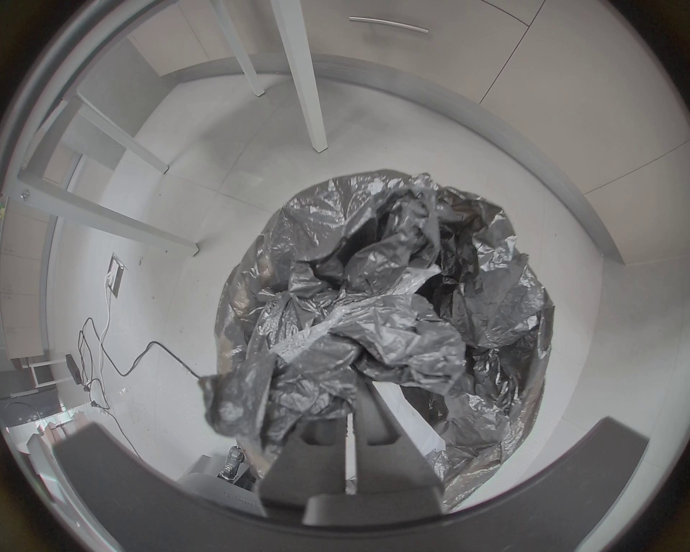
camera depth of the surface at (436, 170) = 361 mm
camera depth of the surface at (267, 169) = 365 mm
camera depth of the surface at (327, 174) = 363 mm
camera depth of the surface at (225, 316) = 94 mm
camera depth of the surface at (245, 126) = 379 mm
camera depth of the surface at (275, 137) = 373 mm
